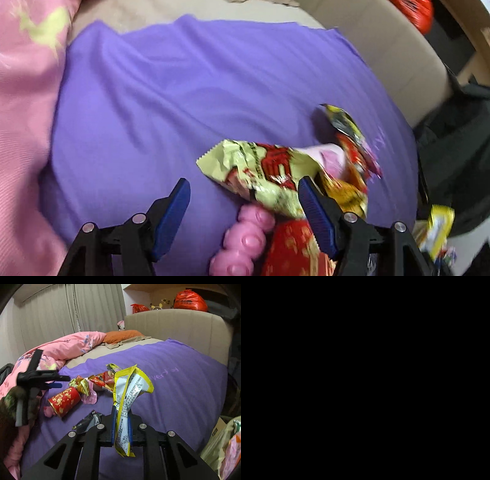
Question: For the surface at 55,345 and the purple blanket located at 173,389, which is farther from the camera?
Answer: surface at 55,345

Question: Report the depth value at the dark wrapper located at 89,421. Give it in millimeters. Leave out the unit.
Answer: 186

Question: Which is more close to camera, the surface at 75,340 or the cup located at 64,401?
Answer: cup located at 64,401

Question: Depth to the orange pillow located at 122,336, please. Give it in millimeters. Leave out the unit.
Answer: 769

